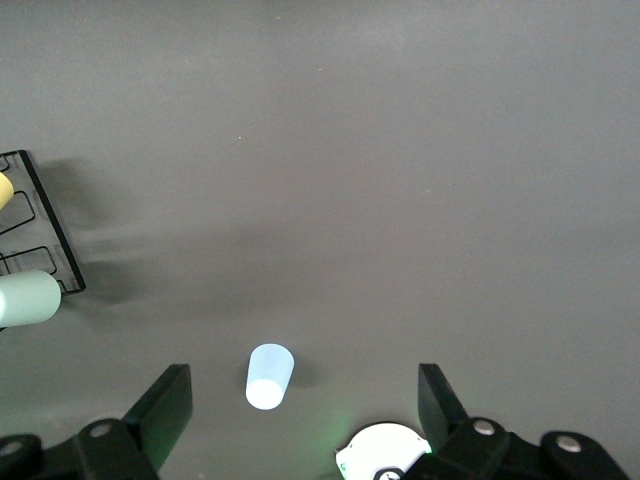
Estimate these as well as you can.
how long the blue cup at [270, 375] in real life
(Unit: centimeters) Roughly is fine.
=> ~11cm
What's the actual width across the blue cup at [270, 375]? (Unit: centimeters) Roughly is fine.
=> ~7cm
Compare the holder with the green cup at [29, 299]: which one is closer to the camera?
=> the green cup
